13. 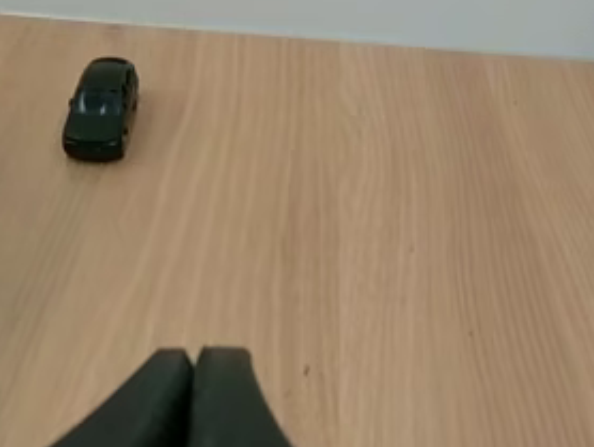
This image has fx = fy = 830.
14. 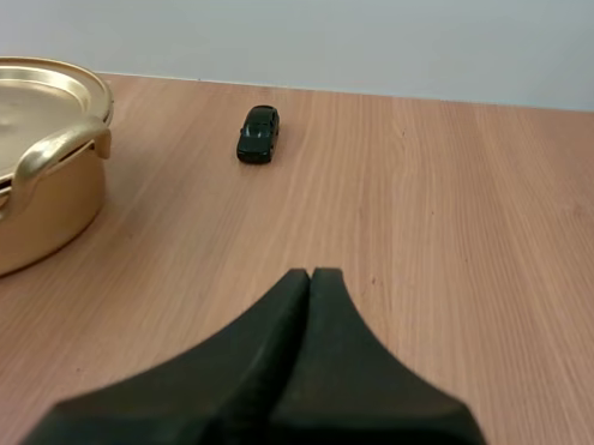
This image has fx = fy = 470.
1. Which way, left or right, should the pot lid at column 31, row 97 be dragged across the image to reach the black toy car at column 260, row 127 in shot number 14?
right
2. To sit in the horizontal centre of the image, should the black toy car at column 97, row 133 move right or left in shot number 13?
right
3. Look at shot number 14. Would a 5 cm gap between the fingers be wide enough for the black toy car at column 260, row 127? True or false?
true
